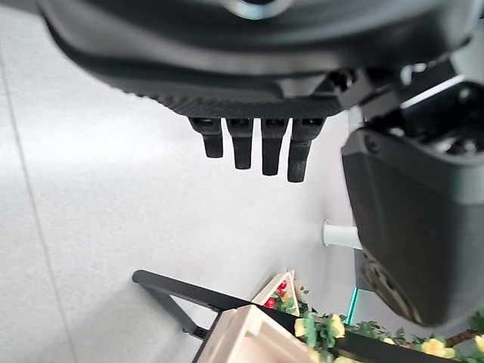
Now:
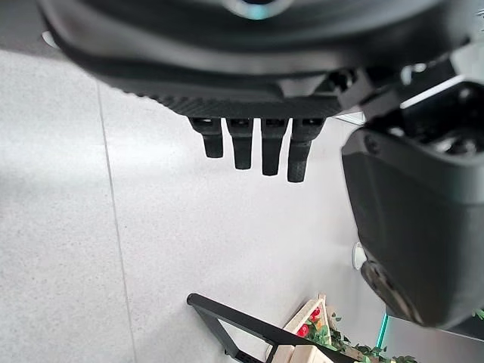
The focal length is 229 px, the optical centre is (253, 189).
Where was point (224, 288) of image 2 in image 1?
[179, 264]
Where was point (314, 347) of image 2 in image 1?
[253, 306]
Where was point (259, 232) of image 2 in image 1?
[219, 207]
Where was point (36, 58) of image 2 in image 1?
out of view
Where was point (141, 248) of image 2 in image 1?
[66, 219]
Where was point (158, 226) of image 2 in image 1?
[89, 195]
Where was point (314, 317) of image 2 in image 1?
[281, 290]
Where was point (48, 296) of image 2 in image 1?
out of view
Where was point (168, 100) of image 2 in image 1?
on the gripper
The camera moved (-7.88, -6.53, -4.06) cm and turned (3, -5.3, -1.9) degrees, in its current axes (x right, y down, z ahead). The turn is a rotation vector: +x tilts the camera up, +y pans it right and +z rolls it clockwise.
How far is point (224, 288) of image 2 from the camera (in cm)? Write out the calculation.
Match in image 1: (179, 264)
Lens distortion: small
With the camera's turn undone = (179, 264) rotated by (-3, 5.3, 1.9) degrees = (198, 273)
Parallax in x = 198 - 224 = -26 px
Pixels from centre = 198 - 253 = -55 px
Depth = (focal length * move right - pixels from centre * move ahead) / parallax = (229 * (-7.88) - (-55) * (-4.06)) / (-26) = (-1804.52 - 223.3) / (-26) = -2027.82 / (-26) = 78.0 cm
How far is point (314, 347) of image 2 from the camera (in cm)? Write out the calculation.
Match in image 1: (253, 306)
Lens distortion: small
With the camera's turn undone = (253, 306) rotated by (-3, 5.3, 1.9) degrees = (270, 322)
Parallax in x = 270 - 314 = -44 px
Pixels from centre = 270 - 253 = 17 px
Depth = (focal length * move right - pixels from centre * move ahead) / parallax = (229 * (-7.88) - 17 * (-4.06)) / (-44) = (-1804.52 - (-69.02)) / (-44) = -1735.5 / (-44) = 39.4 cm
